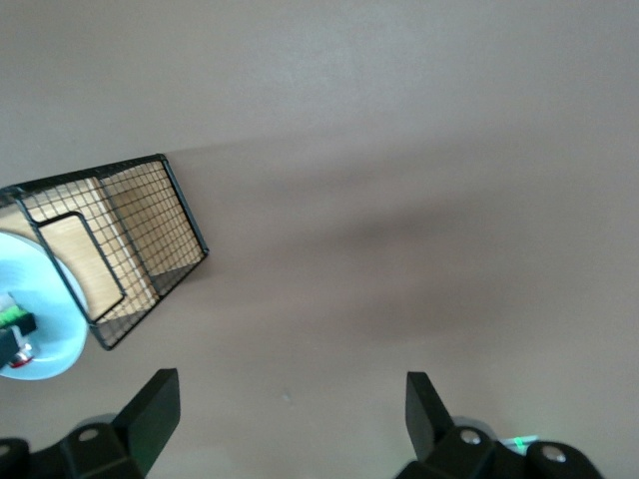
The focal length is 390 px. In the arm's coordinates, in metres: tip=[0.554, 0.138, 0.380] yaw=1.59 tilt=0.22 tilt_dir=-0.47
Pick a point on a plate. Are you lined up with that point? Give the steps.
Plate: at (30, 276)
Going straight down, the gripper lands at: (340, 199)
Error right in the image ~ -0.334 m
Error up in the image ~ -0.056 m
Image right, in the arm's axes = (cos(yaw), sin(yaw)) = (cos(1.59), sin(1.59)) = (-0.019, 1.000)
Image up, in the arm's axes = (-sin(yaw), cos(yaw)) = (-1.000, -0.019)
Move = error right * image right + error up * image up = -0.334 * (-0.019, 1.000) + (-0.056) * (-1.000, -0.019) = (0.062, -0.333) m
Goal = tip + move = (0.554, 0.138) + (0.062, -0.333) = (0.616, -0.195) m
Length of the move = sqrt(0.062**2 + (-0.333)**2) = 0.339 m
Lined up (within 0.02 m)? 0.339 >= 0.02, so no
